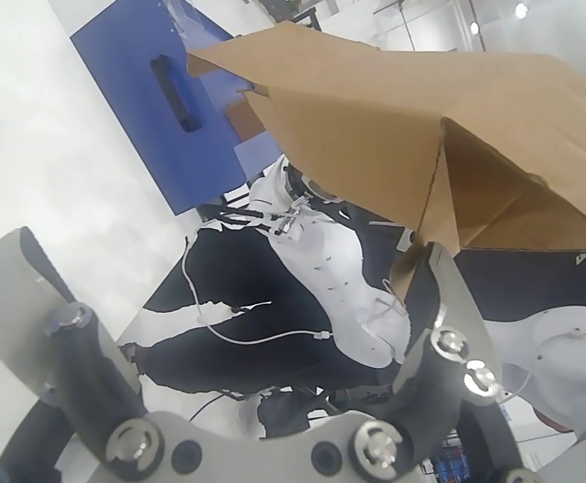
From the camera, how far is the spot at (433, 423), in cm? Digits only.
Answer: 7.2
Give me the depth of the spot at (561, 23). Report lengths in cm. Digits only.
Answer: 509.9
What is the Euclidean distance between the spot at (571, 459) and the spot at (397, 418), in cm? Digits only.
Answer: 35.0
